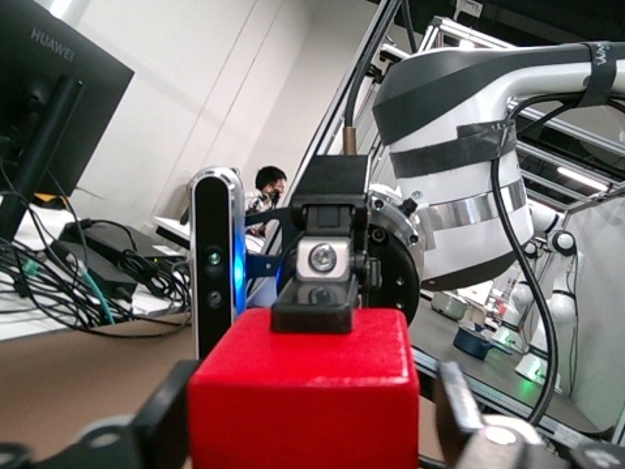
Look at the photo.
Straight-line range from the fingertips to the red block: 45mm.
